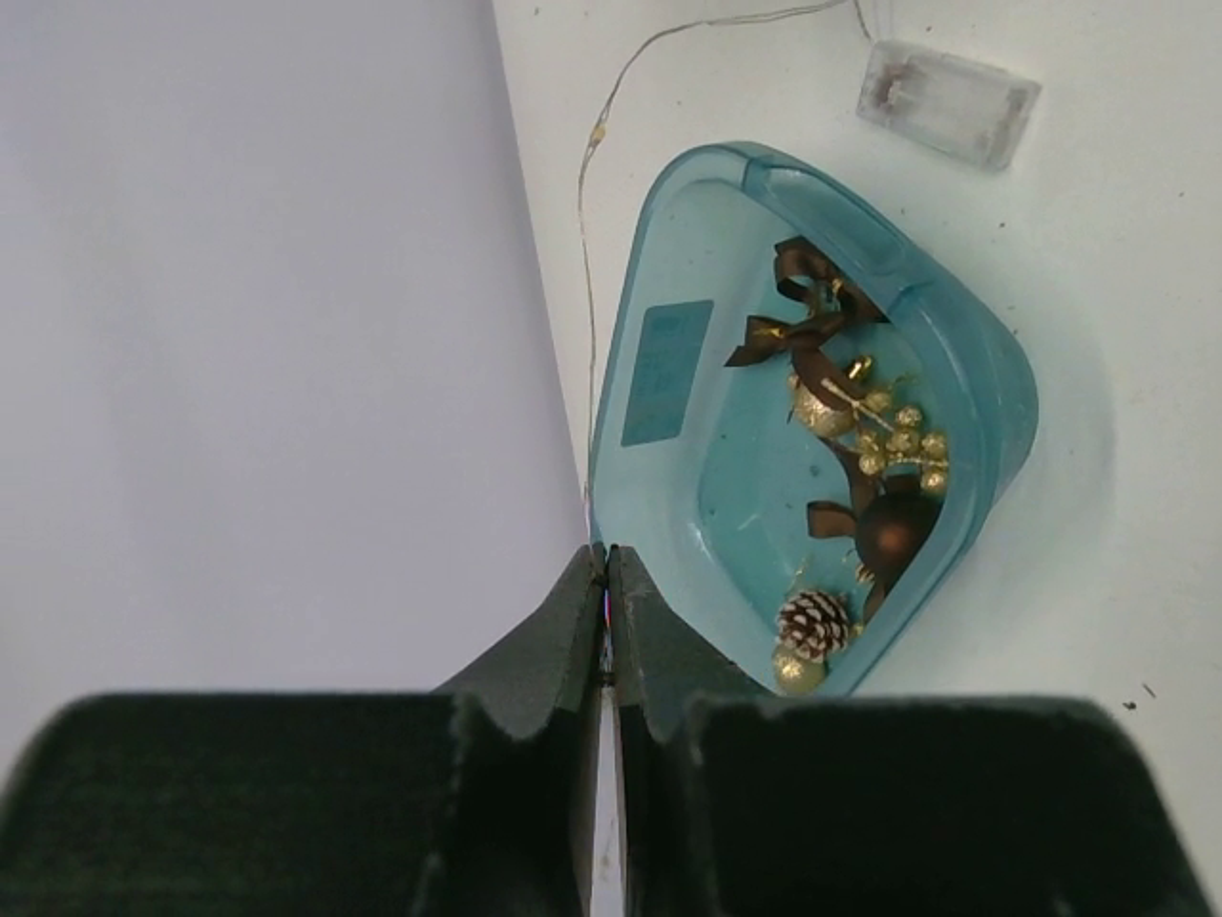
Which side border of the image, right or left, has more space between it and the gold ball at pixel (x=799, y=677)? left
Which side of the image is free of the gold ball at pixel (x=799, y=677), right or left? left
